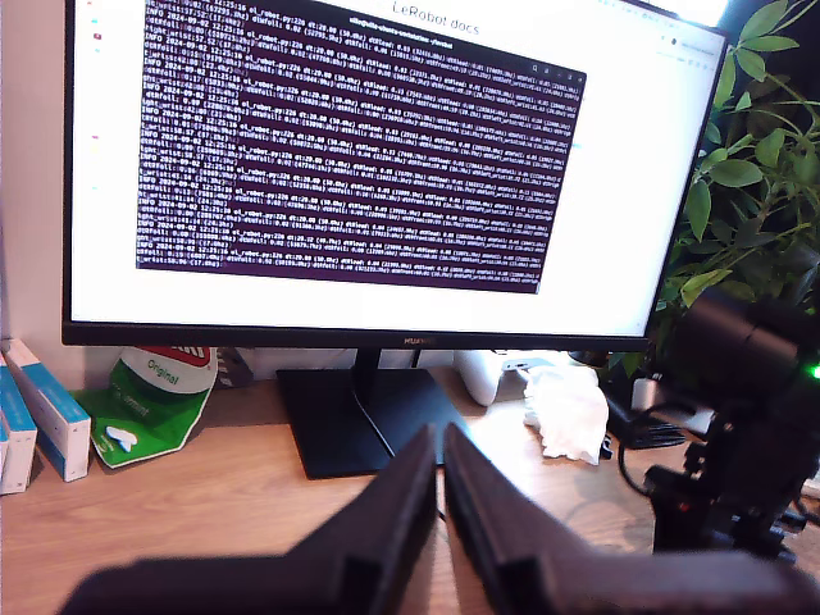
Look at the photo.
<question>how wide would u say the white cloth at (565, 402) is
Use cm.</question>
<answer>roughly 9.2 cm</answer>
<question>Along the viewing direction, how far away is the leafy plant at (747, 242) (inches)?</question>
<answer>roughly 26.6 in</answer>
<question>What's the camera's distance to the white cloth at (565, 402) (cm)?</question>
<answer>roughly 64.9 cm</answer>
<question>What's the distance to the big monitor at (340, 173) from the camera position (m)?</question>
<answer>roughly 0.459 m</answer>
